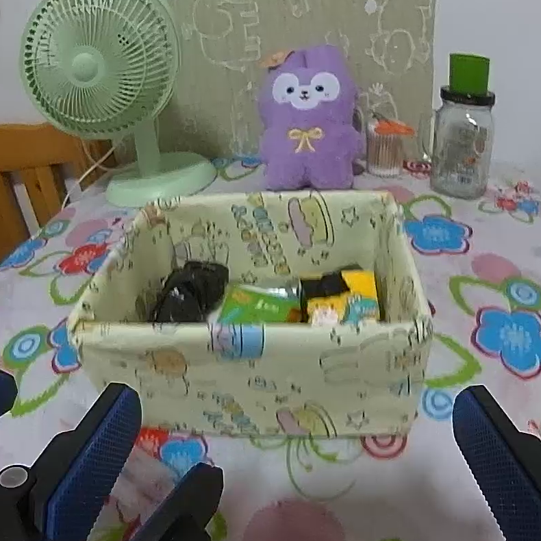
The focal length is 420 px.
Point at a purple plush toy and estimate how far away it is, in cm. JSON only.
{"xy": [310, 120], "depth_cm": 52.1}
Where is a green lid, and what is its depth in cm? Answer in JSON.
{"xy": [470, 74], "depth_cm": 43.7}
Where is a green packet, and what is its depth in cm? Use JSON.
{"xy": [255, 308], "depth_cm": 27.8}
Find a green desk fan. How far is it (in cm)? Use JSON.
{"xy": [108, 78], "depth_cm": 41.5}
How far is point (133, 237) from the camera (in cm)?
28.9
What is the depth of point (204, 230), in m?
0.335
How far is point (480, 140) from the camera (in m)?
0.475
